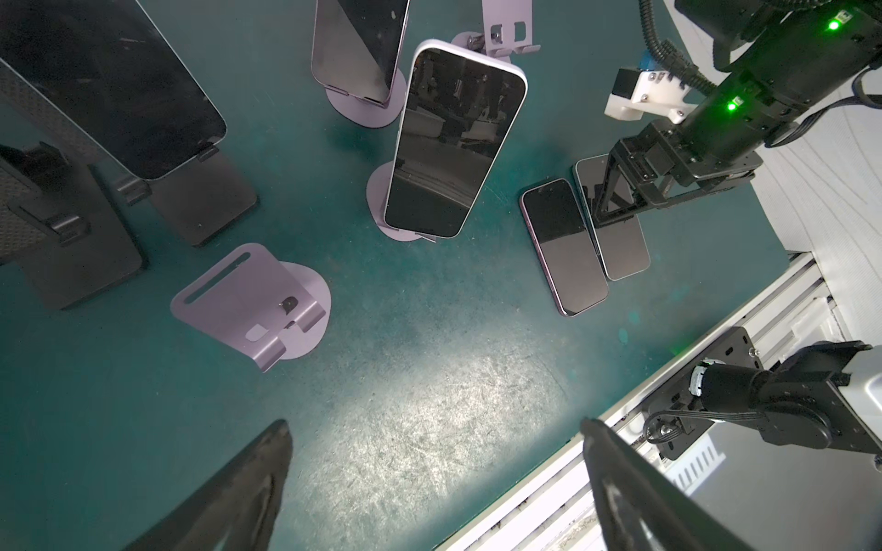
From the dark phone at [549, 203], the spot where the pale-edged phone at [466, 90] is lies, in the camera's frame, 0.116m to the left, 0.031m up and 0.179m back.
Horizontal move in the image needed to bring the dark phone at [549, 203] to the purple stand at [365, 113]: left.
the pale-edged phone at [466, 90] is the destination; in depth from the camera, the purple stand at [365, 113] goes closer
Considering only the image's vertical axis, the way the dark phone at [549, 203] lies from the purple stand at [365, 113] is down.
